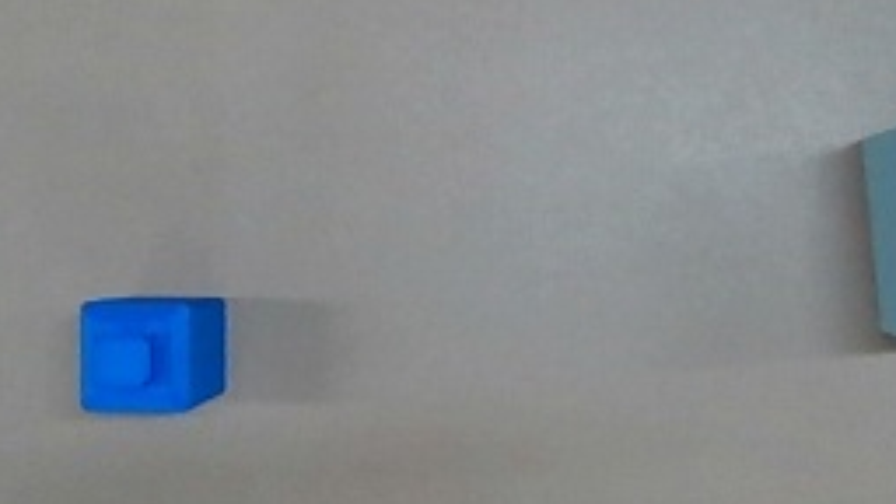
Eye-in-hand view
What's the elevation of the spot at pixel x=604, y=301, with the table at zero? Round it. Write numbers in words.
zero centimetres
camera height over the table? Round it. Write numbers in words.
sixty-three centimetres
